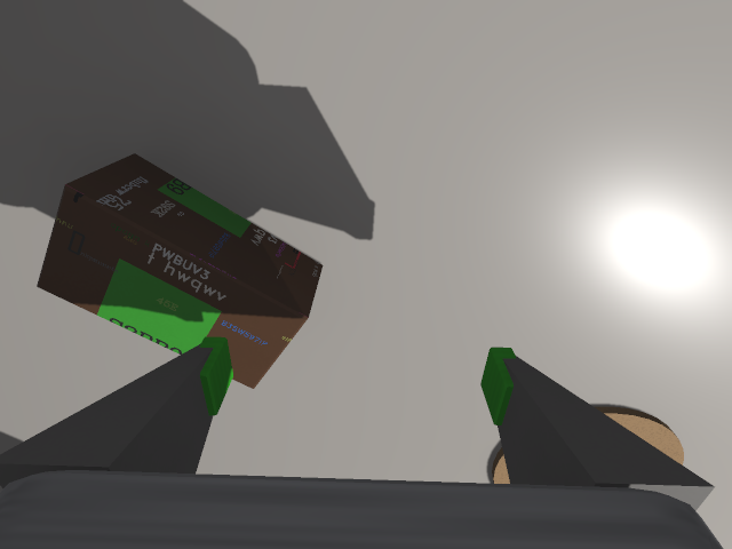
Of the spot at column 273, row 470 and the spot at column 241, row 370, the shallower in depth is the spot at column 241, row 370.
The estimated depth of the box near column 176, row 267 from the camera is 11.1 centimetres.
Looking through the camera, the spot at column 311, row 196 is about 13.5 centimetres away.
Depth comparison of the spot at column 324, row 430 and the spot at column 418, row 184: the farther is the spot at column 324, row 430.
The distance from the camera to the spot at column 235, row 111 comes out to 12.2 centimetres.
